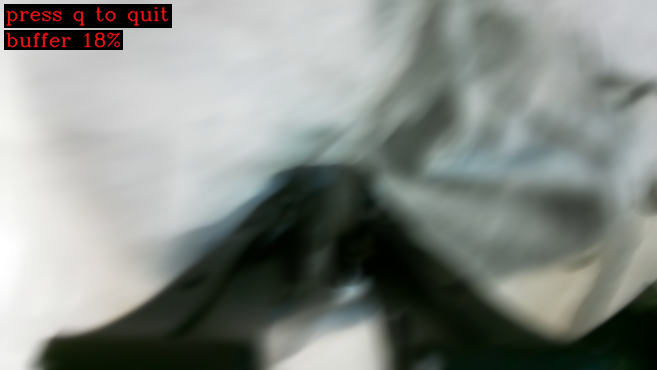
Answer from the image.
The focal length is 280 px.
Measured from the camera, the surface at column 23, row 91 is 8.6 cm away.
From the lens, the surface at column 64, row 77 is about 8.9 cm away.
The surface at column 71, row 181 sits 9.7 cm from the camera.
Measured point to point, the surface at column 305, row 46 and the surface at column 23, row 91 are 9.3 cm apart.
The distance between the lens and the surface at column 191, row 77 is 10.2 cm.
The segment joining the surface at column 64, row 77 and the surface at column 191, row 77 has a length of 3.7 cm.
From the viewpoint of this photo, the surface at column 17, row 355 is 10.4 cm away.
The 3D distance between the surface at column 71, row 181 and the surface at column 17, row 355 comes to 7.2 cm.
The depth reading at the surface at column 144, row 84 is 9.7 cm.
